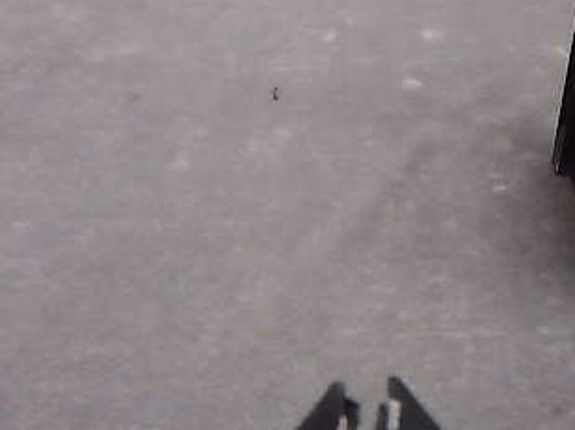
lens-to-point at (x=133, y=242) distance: 35.5 cm
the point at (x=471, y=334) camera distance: 29.9 cm
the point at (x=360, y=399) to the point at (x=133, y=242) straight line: 24.9 cm
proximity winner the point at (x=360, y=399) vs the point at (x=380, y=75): The point at (x=360, y=399)
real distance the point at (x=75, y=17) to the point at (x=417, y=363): 38.3 cm
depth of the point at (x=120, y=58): 51.0 cm
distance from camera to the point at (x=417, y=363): 28.7 cm
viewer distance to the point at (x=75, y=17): 57.1 cm
